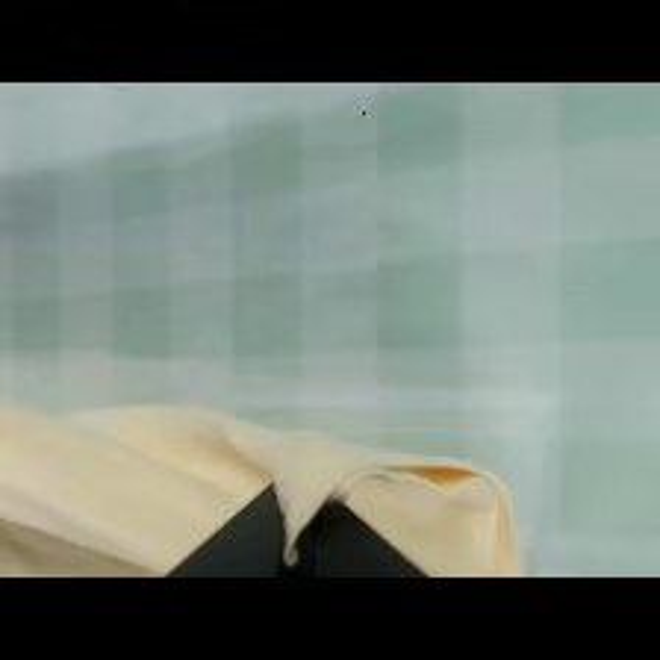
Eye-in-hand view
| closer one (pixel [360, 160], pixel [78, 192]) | pixel [360, 160] |
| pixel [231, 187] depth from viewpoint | 35.2 cm |
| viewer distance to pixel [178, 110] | 36.7 cm |
